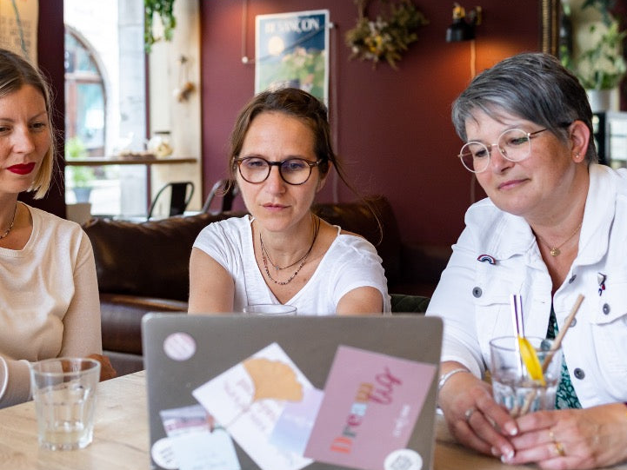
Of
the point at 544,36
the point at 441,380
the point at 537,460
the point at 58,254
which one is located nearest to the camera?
the point at 537,460

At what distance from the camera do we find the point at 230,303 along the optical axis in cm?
185

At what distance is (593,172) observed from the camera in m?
1.66

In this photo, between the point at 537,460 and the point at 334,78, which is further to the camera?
the point at 334,78

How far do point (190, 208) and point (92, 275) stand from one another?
201 inches

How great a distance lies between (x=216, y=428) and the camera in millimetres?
1030

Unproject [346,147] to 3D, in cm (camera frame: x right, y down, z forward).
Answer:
(25, -67, 657)

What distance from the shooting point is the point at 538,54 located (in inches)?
64.1

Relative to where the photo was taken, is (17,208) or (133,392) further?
(17,208)

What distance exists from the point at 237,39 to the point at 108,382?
5649mm

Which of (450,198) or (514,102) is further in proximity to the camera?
(450,198)

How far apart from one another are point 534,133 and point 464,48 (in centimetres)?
464

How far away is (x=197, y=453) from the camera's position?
104cm

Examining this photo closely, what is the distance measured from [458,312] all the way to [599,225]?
309 mm

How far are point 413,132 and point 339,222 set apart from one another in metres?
1.72

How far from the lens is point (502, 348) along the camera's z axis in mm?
1195

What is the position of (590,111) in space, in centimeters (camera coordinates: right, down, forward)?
(53, -24, 167)

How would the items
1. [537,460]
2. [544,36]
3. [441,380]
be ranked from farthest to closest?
1. [544,36]
2. [441,380]
3. [537,460]

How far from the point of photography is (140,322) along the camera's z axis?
2988mm

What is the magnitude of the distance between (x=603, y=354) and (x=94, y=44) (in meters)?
6.30

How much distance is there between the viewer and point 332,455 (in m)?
1.03

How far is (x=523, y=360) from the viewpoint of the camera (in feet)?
3.85

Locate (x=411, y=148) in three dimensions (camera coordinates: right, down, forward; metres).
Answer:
(0.72, -0.63, 6.30)
